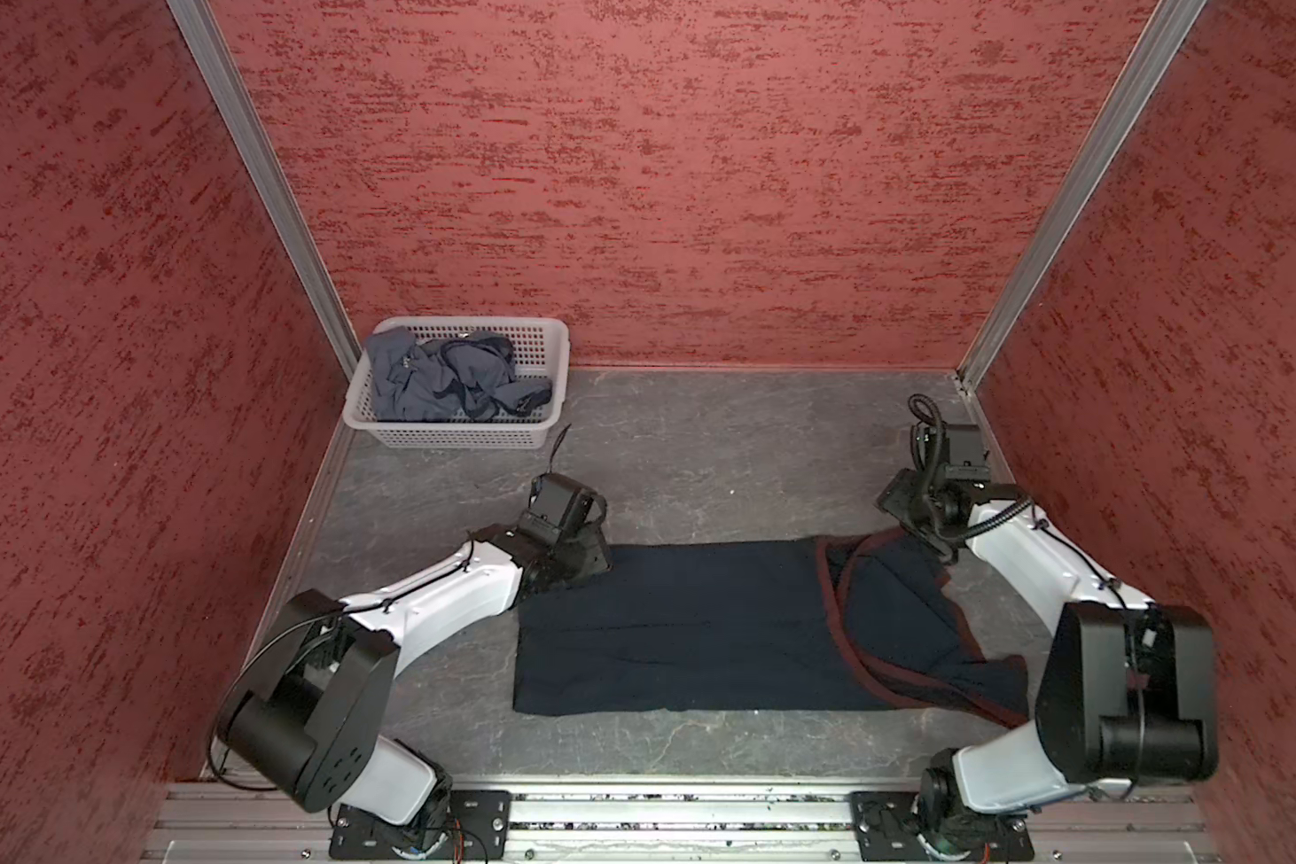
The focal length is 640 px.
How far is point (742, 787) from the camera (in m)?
0.79
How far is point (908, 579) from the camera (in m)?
0.95
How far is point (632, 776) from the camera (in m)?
0.80
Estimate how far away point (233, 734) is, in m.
0.45
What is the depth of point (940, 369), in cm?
127.7
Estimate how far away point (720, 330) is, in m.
1.20
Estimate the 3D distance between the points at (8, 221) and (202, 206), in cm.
28.3
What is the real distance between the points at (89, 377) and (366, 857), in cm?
59.9
